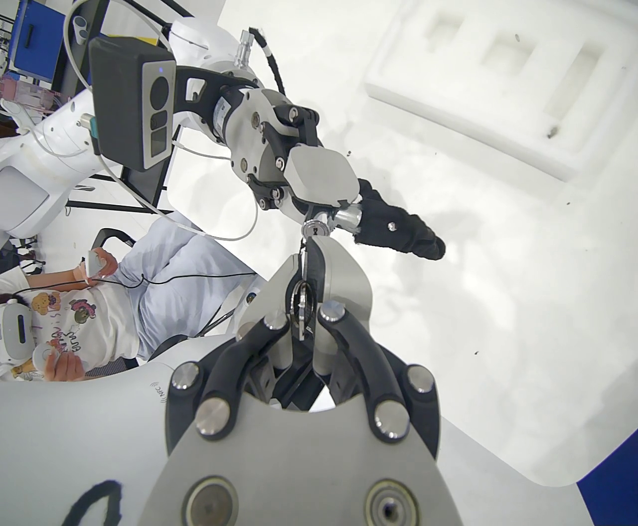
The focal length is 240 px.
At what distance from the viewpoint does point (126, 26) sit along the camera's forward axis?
1728mm

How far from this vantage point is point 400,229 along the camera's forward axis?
0.17 metres

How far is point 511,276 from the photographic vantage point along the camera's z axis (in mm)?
308

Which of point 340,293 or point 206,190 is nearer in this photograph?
point 340,293

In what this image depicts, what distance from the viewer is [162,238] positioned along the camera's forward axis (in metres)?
0.73

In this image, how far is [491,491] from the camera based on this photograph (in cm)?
81.9

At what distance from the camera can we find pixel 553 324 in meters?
0.29

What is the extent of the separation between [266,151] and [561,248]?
374 mm

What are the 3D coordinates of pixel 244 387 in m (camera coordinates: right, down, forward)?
(-0.019, 0.038, 0.066)

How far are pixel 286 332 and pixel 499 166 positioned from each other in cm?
37.7

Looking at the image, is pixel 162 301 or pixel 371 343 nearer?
pixel 371 343

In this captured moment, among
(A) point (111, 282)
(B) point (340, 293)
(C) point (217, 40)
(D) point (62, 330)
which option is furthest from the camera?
(A) point (111, 282)

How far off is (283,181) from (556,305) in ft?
1.22

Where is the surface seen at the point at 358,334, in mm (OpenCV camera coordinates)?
(15, 27, 79)

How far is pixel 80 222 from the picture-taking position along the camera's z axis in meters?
2.46

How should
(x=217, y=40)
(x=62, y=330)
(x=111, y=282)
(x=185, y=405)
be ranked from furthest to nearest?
(x=111, y=282) > (x=62, y=330) > (x=217, y=40) > (x=185, y=405)

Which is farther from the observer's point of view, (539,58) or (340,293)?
(539,58)

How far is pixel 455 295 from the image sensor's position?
0.34 metres

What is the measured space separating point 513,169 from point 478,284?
16.3 centimetres

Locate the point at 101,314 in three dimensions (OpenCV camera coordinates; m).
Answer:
(-0.602, 0.172, 0.652)

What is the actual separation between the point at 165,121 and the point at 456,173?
35.7 cm

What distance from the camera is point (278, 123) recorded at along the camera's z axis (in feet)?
0.56

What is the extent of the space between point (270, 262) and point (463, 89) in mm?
421
